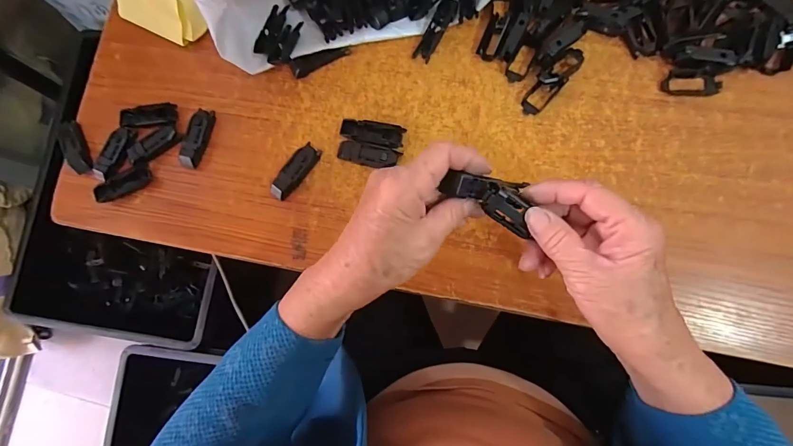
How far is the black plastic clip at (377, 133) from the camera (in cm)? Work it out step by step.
Edge pixels: (341, 125), (403, 139)
Real size: about 6.7 cm
Size in pixels = sqrt((403 - 341)^2 + (139 - 125)^2) = 64 px
Focal length: about 370 px
Distance = focal length * real size / size in pixels = 370 * 6.7 / 64 = 38.7 cm
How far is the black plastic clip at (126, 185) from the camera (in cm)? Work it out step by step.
Edge pixels: (94, 197), (151, 170)
Real size: about 7.1 cm
Size in pixels = sqrt((151 - 94)^2 + (197 - 170)^2) = 63 px
Distance = focal length * real size / size in pixels = 370 * 7.1 / 63 = 41.7 cm
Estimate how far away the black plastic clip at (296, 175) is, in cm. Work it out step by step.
Edge pixels: (314, 147), (274, 196)
Real size: about 6.8 cm
Size in pixels = sqrt((314 - 274)^2 + (196 - 147)^2) = 63 px
Distance = focal length * real size / size in pixels = 370 * 6.8 / 63 = 39.9 cm
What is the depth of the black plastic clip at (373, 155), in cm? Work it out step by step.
Edge pixels: (338, 147), (398, 161)
Real size: about 6.4 cm
Size in pixels = sqrt((398 - 338)^2 + (161 - 147)^2) = 62 px
Distance = focal length * real size / size in pixels = 370 * 6.4 / 62 = 38.2 cm
